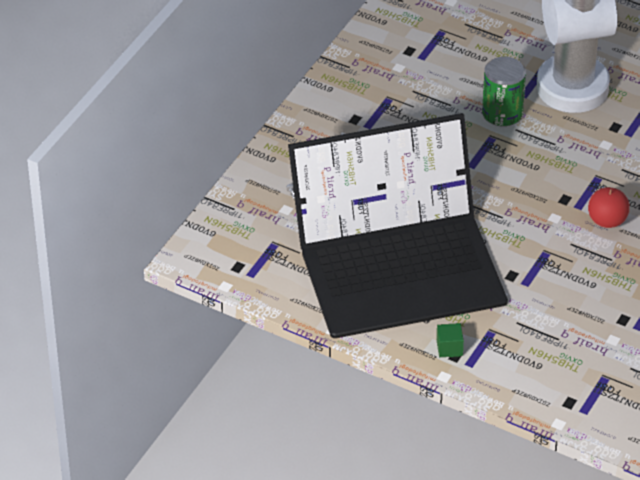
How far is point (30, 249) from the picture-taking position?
235.49 inches

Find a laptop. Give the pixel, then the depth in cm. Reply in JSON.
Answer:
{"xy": [392, 226], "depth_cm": 478.5}

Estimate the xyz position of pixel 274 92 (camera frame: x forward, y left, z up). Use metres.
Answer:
(5.514, 0.090, 0.293)

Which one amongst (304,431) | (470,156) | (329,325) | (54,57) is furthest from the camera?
(54,57)

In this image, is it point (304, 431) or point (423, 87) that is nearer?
point (423, 87)

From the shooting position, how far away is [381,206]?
4.769m

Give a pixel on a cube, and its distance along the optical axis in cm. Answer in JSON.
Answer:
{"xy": [449, 340], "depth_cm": 457.8}

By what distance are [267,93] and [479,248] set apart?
2.851ft

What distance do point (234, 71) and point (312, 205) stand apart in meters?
0.634

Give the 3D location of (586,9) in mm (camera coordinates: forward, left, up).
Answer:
(4870, -468, 405)

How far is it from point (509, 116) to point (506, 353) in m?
0.544

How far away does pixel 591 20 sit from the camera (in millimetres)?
4878

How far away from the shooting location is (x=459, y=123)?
4752 mm

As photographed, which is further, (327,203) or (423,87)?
(423,87)

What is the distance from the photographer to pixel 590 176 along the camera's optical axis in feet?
16.078

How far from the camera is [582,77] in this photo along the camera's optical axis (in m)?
4.986

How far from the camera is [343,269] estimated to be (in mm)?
4728

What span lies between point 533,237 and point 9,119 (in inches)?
72.23

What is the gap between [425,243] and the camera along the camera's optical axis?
4.769 metres
